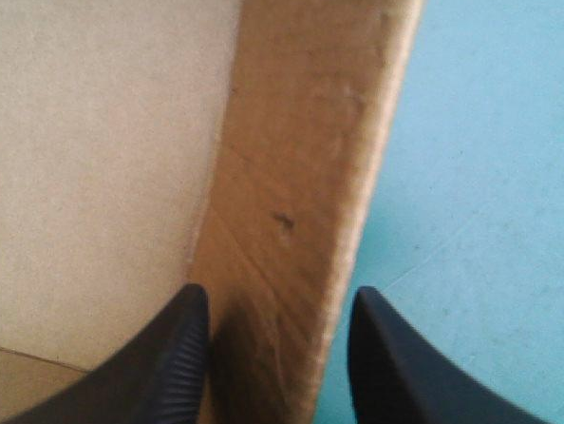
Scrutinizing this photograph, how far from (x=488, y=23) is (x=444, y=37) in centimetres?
1.6

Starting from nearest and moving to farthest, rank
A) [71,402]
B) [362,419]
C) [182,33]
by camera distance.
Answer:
[71,402]
[362,419]
[182,33]

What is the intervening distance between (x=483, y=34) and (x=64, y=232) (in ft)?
0.551

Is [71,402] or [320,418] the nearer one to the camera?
[71,402]

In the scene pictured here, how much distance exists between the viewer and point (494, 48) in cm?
16.7

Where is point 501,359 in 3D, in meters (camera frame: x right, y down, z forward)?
(0.085, 0.057, 0.186)

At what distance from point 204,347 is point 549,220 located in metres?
0.136

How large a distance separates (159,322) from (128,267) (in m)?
0.089

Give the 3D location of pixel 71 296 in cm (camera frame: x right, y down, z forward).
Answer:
(-8.0, 3.2, 18.0)

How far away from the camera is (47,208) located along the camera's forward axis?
0.174 metres

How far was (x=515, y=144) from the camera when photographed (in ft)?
0.565

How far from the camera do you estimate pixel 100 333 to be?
183 millimetres

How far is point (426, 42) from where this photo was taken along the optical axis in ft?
0.548

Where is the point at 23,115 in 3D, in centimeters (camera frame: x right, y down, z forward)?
(-9.3, -3.5, 16.8)

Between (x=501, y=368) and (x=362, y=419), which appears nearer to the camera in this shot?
(x=362, y=419)

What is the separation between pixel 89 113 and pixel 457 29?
13.4cm

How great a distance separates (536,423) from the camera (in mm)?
67

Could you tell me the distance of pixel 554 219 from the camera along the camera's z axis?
17.7 cm

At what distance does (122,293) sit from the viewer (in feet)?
0.593

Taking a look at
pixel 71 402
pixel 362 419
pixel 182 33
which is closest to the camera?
pixel 71 402

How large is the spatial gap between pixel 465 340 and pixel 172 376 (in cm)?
13.6

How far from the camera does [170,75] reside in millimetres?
165

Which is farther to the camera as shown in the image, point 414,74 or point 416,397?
point 414,74
